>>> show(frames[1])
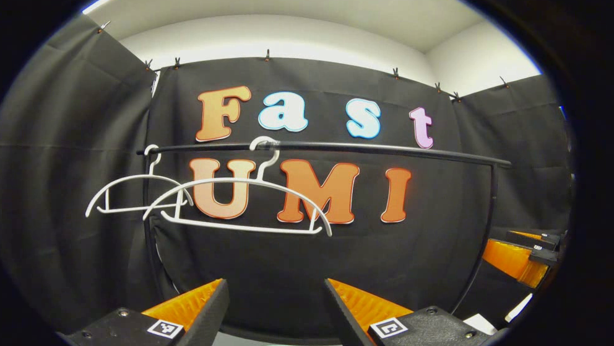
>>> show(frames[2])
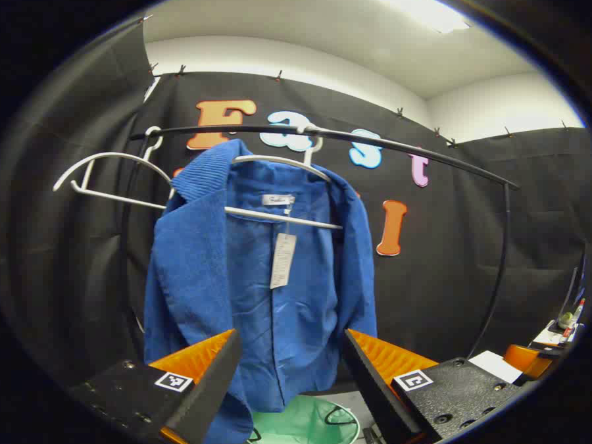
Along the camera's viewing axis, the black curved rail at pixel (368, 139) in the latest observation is 33.5 centimeters out.
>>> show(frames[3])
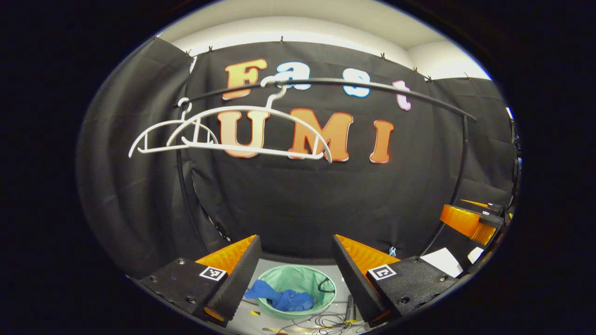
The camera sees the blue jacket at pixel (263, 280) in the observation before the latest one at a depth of 31.8 centimeters.
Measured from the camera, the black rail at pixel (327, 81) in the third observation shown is 23.1 centimeters away.
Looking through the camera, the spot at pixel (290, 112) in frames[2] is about 87.2 centimeters away.
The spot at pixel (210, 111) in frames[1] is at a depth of 86.1 centimeters.
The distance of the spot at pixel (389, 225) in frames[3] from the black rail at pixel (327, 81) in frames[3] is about 112.5 centimeters.
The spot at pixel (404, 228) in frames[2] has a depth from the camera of 89.8 centimeters.
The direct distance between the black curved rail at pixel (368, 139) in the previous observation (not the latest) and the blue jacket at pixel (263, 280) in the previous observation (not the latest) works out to 32.7 centimeters.
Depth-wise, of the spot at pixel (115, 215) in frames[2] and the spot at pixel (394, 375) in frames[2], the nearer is the spot at pixel (394, 375) in frames[2].
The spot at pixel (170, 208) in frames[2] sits 18.7 centimeters from the camera.
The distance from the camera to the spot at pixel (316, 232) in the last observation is 95.4 centimeters.
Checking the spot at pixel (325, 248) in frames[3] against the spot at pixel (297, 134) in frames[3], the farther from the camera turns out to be the spot at pixel (325, 248) in frames[3].
